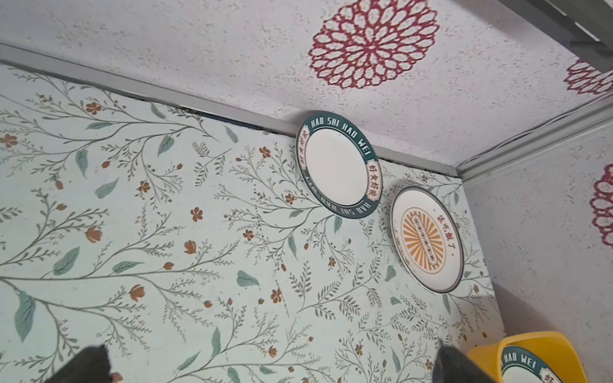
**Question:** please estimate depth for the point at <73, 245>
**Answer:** 33.5 cm, roughly.

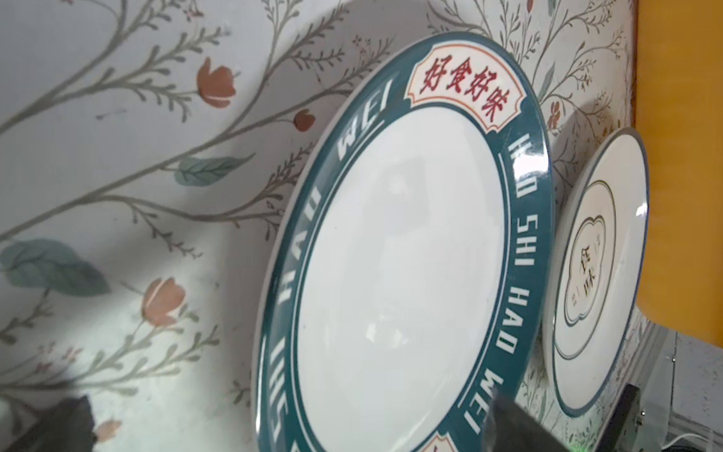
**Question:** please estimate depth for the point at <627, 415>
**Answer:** 50.0 cm, roughly.

